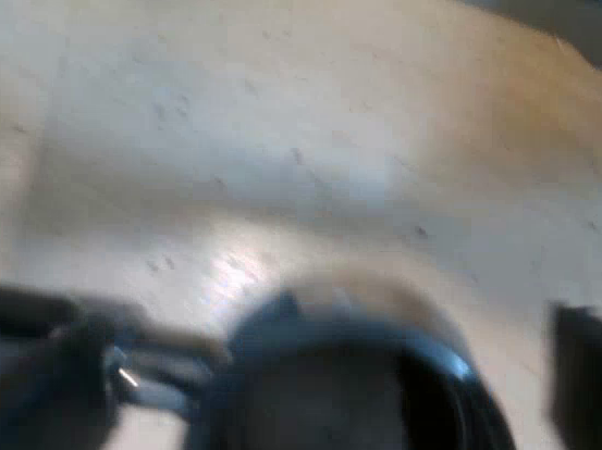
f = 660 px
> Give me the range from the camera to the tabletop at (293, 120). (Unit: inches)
Estimated at 9.5in.
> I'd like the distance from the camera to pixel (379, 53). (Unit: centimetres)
It's roughly 23.3cm from the lens.
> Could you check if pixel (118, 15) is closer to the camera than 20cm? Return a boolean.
false
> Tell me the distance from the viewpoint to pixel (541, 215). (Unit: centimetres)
Close to 22.8cm.
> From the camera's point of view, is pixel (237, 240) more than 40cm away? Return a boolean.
false
